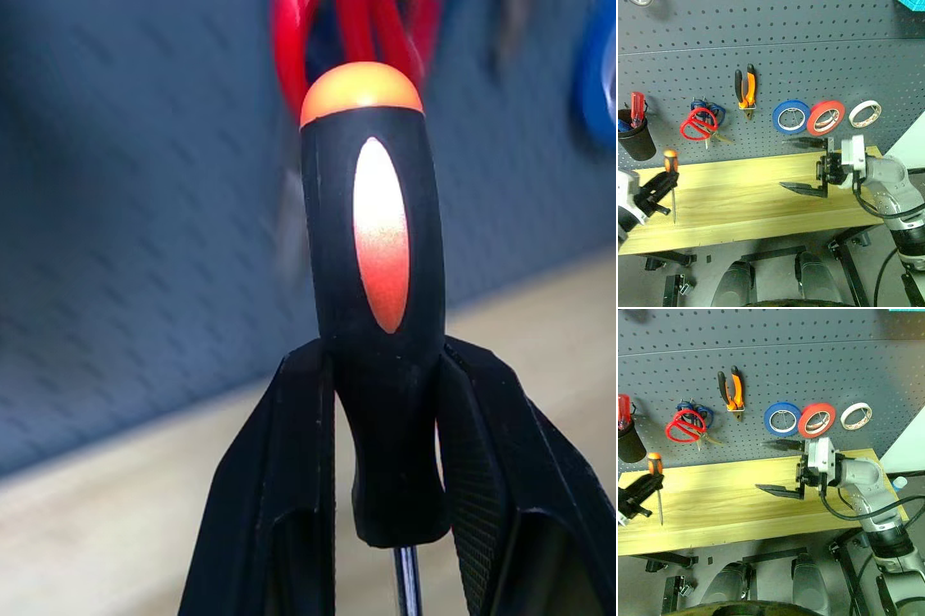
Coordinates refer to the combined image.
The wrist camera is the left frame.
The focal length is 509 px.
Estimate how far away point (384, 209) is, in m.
0.084
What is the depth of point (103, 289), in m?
0.278
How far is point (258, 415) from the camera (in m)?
0.076
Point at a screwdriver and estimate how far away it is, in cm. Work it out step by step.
Pixel: (375, 308)
Edges: (324, 344), (442, 332)
Size in the image = sqrt((442 - 324)**2 + (344 - 332)**2) = 119 px
True size ~ 2.2 cm
Distance = focal length * true size / size in the image = 509 * 2.2 / 119 = 9.4 cm
